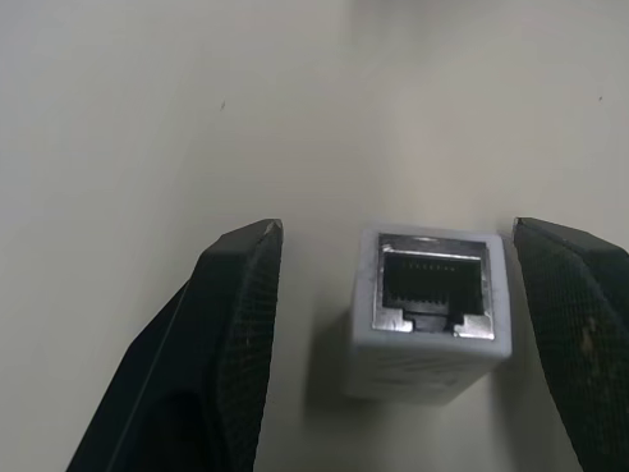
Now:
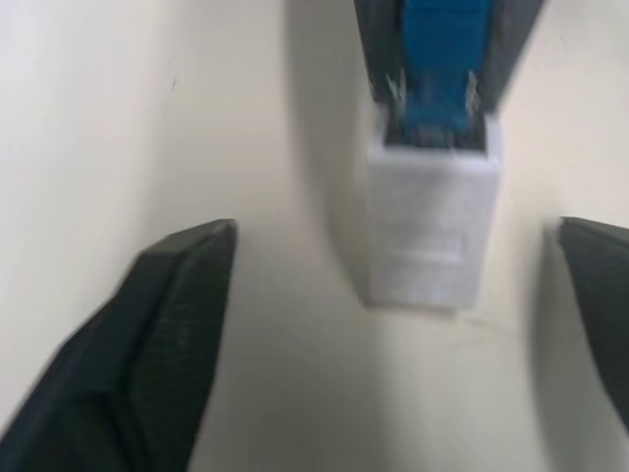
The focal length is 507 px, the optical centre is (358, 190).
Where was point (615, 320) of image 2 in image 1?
on the gripper
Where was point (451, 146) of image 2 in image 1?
moved
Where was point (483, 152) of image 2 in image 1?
moved
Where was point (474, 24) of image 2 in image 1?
moved
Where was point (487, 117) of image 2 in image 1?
moved
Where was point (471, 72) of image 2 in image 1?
moved
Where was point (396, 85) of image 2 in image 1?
moved
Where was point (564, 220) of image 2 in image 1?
on the gripper
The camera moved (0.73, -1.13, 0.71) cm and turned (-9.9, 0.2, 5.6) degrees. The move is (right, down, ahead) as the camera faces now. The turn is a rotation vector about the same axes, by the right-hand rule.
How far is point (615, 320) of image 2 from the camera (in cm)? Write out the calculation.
In image 1: it moves with the camera, so can't triangulate
Depth ≈ 8.0 cm
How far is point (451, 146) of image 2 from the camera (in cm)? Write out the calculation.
In image 1: it moved, so can't triangulate
Depth ≈ 7.5 cm
